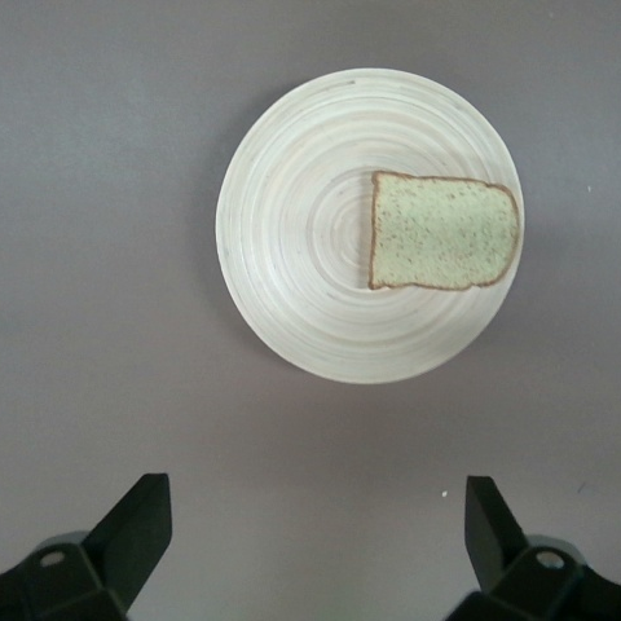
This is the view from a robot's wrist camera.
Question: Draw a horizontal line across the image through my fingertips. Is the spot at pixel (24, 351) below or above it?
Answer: above

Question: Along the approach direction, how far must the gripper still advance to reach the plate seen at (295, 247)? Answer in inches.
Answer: about 14 inches

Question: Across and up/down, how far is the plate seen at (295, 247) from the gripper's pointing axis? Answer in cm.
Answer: left 4 centimetres, up 10 centimetres

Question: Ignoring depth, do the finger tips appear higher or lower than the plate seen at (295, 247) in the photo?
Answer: lower

